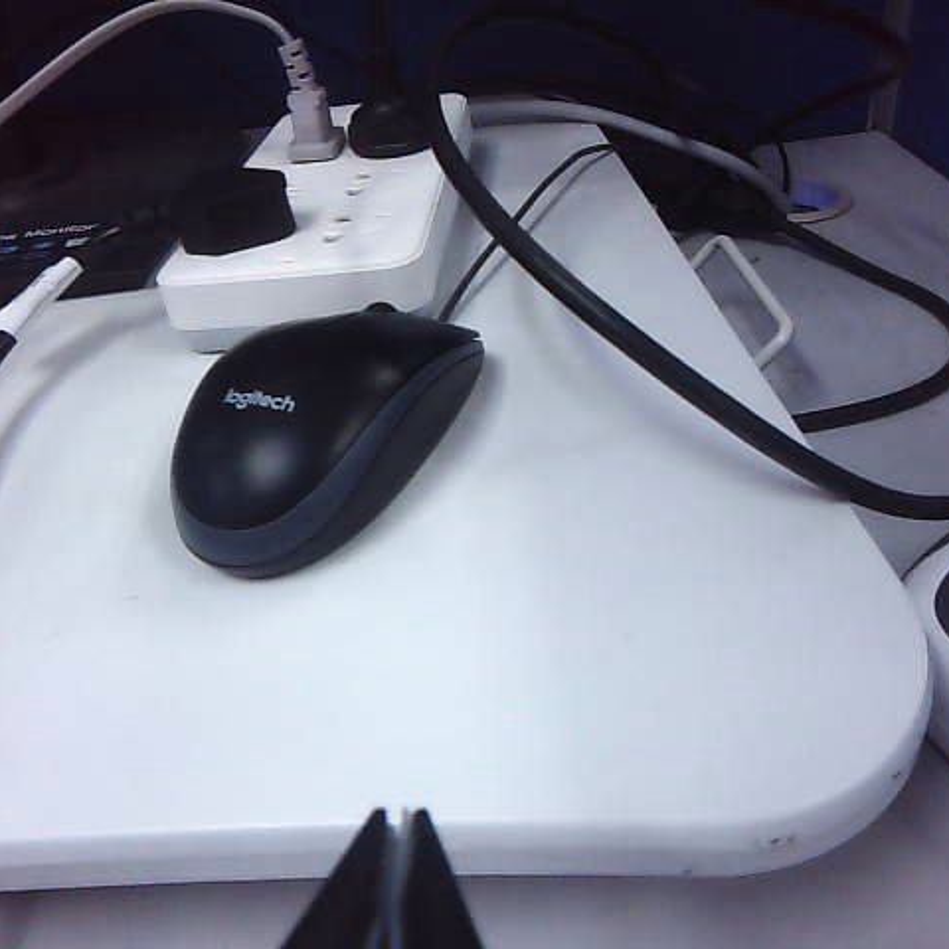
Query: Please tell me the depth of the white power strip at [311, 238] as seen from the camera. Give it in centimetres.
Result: 30.4 centimetres.
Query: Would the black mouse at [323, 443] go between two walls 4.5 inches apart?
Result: Yes.
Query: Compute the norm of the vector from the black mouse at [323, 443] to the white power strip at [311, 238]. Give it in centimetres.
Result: 12.0 centimetres.
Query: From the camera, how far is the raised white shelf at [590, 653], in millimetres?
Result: 190 millimetres.
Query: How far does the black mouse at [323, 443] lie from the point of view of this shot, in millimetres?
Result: 211 millimetres.
